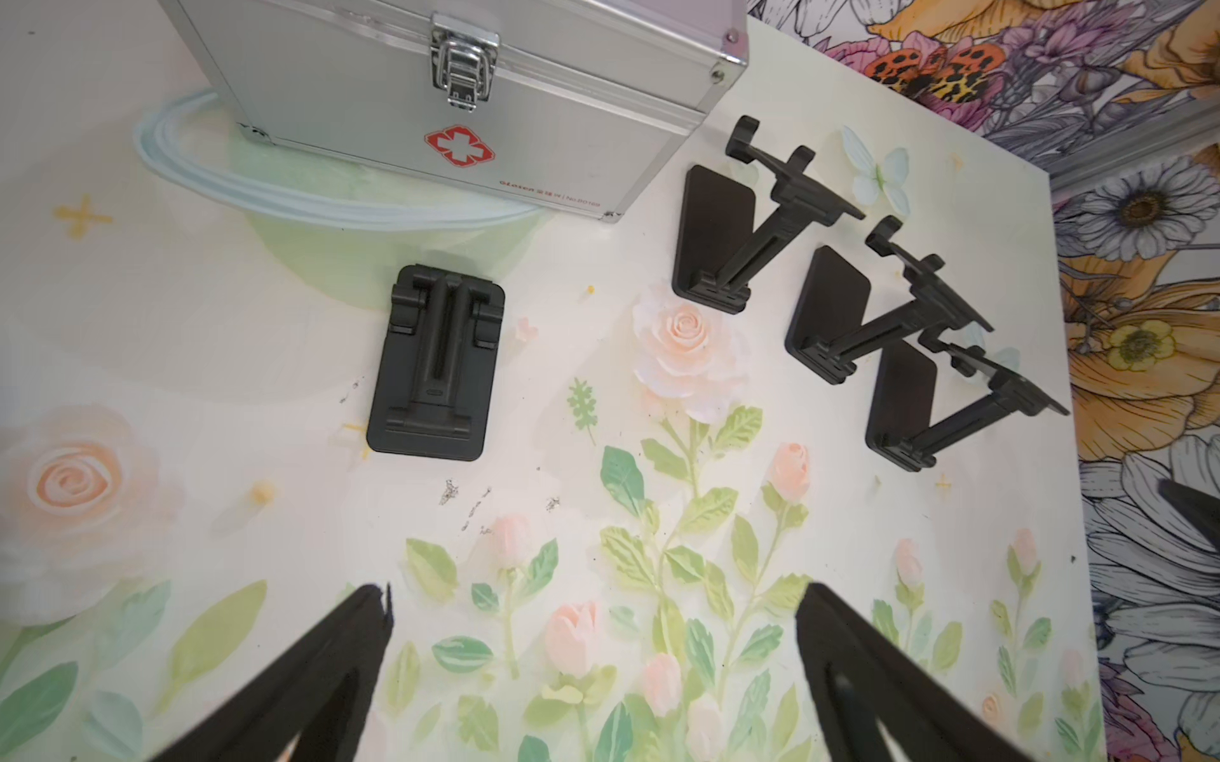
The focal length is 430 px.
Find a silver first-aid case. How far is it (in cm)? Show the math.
Pixel: (462, 99)
Edge pixels: (231, 110), (709, 110)
Span in the image = 709 - 231 = 478 px
Physical span ~ 26.5 cm
Distance = focal length * physical span / span in the image = 430 * 26.5 / 478 = 23.8 cm
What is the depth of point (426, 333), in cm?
26.6
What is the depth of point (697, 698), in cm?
32.0
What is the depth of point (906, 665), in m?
0.071
